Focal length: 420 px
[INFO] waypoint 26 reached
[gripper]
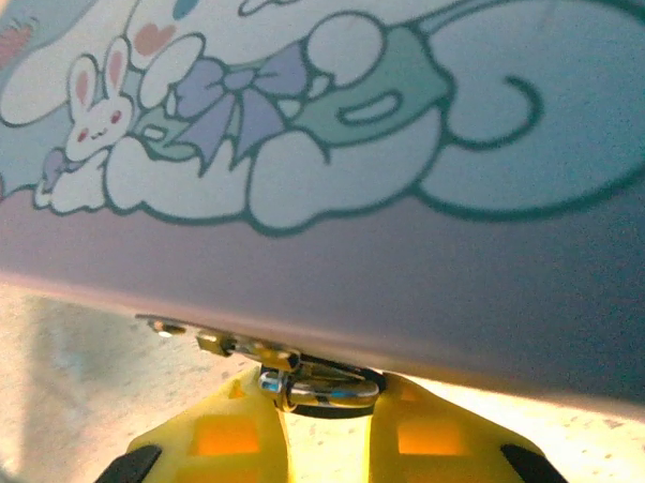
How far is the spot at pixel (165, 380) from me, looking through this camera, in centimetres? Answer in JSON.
{"estimate_cm": 24.4}
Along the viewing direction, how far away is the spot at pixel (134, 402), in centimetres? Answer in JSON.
{"estimate_cm": 26.2}
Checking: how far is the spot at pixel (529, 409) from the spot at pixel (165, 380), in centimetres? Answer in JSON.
{"estimate_cm": 19.3}
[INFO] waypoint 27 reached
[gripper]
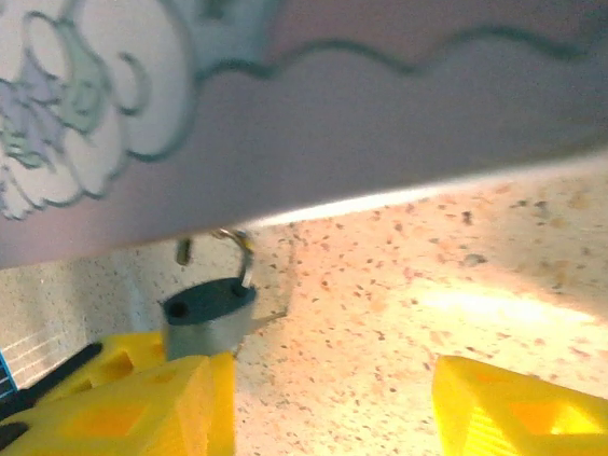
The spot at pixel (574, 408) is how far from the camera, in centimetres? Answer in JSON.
{"estimate_cm": 6.6}
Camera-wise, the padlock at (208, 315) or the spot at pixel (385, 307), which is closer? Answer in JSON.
{"estimate": "padlock at (208, 315)"}
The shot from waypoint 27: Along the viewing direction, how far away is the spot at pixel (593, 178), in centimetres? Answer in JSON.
{"estimate_cm": 8.8}
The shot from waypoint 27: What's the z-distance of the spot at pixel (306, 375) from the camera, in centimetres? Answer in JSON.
{"estimate_cm": 17.1}
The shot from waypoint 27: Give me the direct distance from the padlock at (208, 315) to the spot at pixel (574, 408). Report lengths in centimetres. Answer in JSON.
{"estimate_cm": 8.2}
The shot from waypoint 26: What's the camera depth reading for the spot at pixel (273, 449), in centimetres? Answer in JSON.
{"estimate_cm": 6.2}
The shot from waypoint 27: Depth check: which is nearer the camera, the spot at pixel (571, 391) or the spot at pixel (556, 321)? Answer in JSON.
{"estimate": "spot at pixel (571, 391)"}
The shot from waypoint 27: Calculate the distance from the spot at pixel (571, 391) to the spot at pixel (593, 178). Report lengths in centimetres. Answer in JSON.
{"estimate_cm": 4.6}
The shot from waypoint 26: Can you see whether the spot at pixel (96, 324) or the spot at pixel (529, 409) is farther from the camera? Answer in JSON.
{"estimate": "spot at pixel (96, 324)"}
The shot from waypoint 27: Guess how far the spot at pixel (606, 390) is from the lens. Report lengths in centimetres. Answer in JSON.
{"estimate_cm": 10.2}
